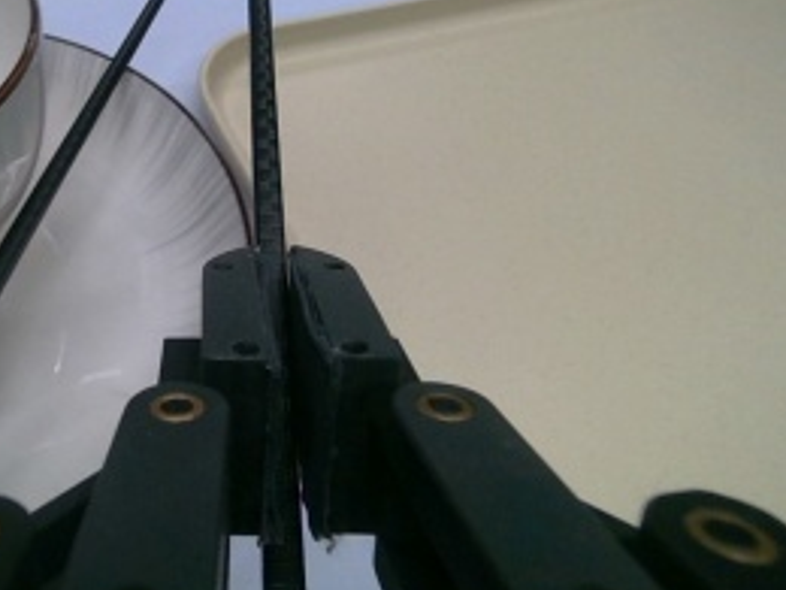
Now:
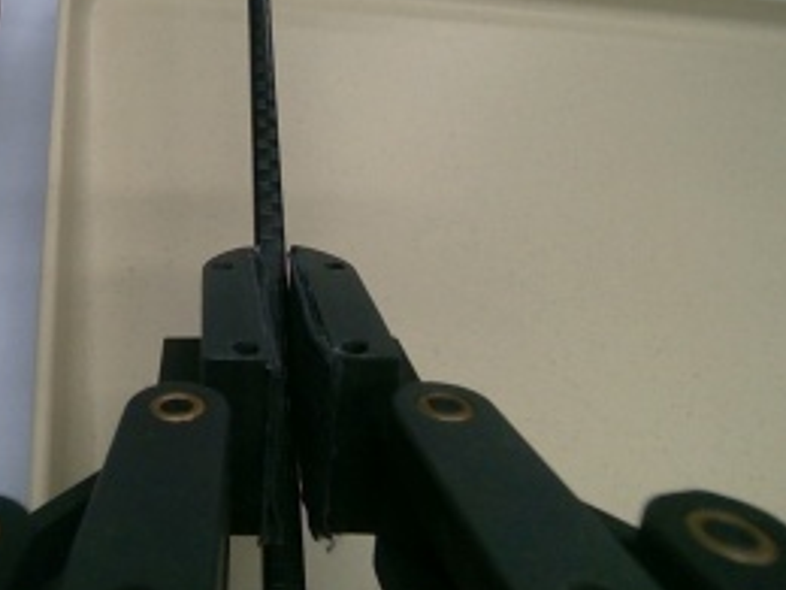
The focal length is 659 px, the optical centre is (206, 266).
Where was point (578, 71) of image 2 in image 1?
[587, 53]
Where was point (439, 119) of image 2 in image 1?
[513, 130]
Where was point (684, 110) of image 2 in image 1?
[674, 65]
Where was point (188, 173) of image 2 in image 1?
[370, 235]
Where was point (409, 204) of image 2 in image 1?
[528, 210]
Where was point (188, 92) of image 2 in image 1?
[331, 164]
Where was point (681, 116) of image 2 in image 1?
[674, 71]
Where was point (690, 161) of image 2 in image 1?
[696, 109]
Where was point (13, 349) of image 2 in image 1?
hidden
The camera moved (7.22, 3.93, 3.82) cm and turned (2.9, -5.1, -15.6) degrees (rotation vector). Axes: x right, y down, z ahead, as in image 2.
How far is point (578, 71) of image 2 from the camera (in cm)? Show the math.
In image 1: (587, 53)
Lens distortion: small
Without the rotation = (587, 53) rotated by (-2.9, 5.1, 15.6) degrees = (706, 200)
Disparity in y = 200 - 71 = 129 px
Pixels from centre = 200 - 266 = -66 px
Depth = (focal length × move down - pixels from centre × move ahead) / disparity = (659 × 3.93 - (-66) × 3.82) / 129 = (2589.87 - (-252.12)) / 129 = 2841.99 / 129 = 22.0 cm
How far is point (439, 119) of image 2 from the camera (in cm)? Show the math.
In image 1: (513, 130)
Lens distortion: small
Without the rotation = (513, 130) rotated by (-2.9, 5.1, 15.6) degrees = (607, 257)
Disparity in x = 607 - 439 = 168 px
Pixels from centre = 607 - 206 = 401 px
Depth = (focal length × move right - pixels from centre × move ahead) / disparity = (659 × 7.22 - 401 × 3.82) / 168 = (4757.98 - 1531.82) / 168 = 3226.16 / 168 = 19.2 cm
